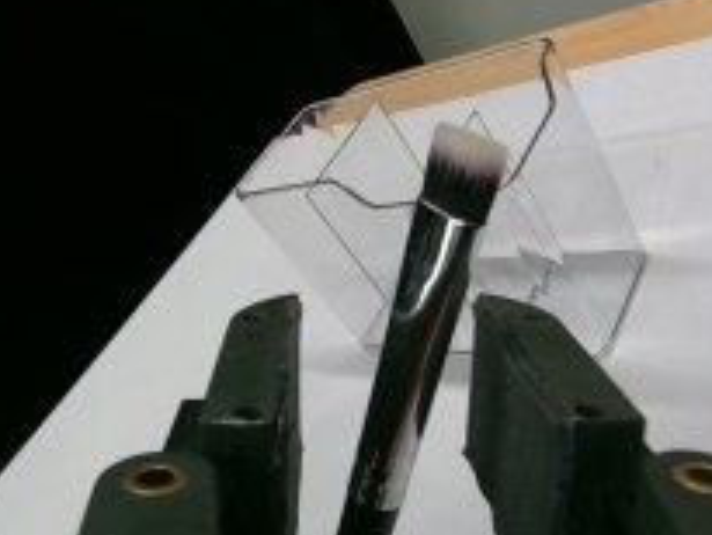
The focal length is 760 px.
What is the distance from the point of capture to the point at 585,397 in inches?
3.09

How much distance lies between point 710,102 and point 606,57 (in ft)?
0.446

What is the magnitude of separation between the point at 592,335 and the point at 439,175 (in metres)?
0.206

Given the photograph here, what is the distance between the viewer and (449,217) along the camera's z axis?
8.9 centimetres

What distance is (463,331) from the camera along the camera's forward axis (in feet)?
1.031

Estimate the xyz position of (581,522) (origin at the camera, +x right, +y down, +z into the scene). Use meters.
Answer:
(0.023, 0.026, 0.077)

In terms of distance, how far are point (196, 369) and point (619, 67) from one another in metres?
0.291

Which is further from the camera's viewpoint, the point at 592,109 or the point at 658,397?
the point at 592,109

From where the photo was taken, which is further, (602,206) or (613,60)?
(613,60)

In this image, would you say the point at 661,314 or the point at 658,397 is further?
the point at 661,314

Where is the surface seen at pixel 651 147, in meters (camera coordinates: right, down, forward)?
(0.136, -0.055, 0.357)

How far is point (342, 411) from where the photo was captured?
34.1cm

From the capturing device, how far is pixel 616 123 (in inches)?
15.19

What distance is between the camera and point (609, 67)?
1.407 ft

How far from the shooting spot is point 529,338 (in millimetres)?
93

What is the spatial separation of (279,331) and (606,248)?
206 millimetres

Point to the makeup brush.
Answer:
(421, 314)

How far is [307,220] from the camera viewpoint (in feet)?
1.001
